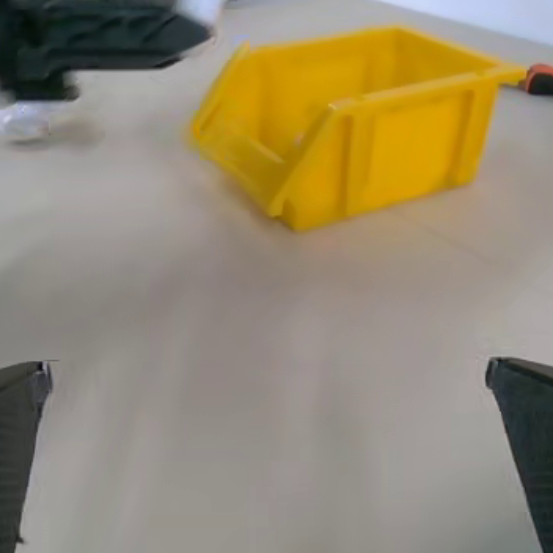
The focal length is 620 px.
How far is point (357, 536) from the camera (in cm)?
22.2
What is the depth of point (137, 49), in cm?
28.9
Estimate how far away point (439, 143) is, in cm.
39.8
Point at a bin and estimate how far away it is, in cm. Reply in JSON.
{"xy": [338, 128], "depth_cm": 34.8}
